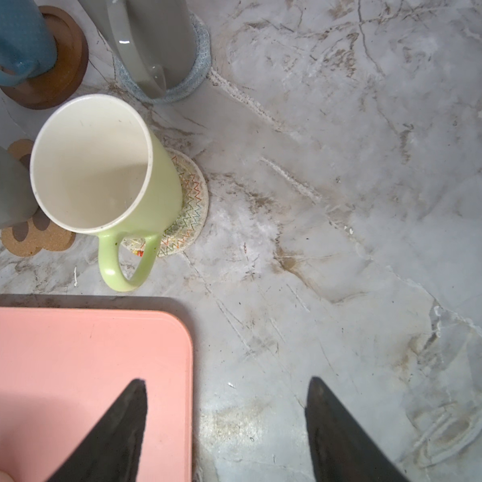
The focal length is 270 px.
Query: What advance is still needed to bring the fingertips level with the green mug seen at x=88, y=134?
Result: Approx. 14.5 centimetres.
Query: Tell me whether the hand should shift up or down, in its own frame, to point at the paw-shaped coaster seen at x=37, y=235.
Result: In the gripper's frame, pointing straight at the paw-shaped coaster seen at x=37, y=235 requires the gripper to move down.
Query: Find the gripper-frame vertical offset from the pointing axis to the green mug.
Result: You need 6.3 centimetres up.
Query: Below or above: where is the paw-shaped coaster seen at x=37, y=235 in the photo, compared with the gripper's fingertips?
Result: The paw-shaped coaster seen at x=37, y=235 appears above the gripper's fingertips in the photo.
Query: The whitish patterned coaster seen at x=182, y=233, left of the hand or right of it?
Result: Easy: left.
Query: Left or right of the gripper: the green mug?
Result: Left, no doubt.
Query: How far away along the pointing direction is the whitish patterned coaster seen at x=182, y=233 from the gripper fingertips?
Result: 17.4 centimetres from the fingertips.
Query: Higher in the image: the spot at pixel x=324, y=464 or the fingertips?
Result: In the image, the fingertips appear higher than the spot at pixel x=324, y=464.
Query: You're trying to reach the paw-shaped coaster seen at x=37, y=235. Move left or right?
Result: I'd say left.
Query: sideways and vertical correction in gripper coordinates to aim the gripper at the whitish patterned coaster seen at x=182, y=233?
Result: It's 4.4 centimetres left and 2.5 centimetres down in the gripper's frame.
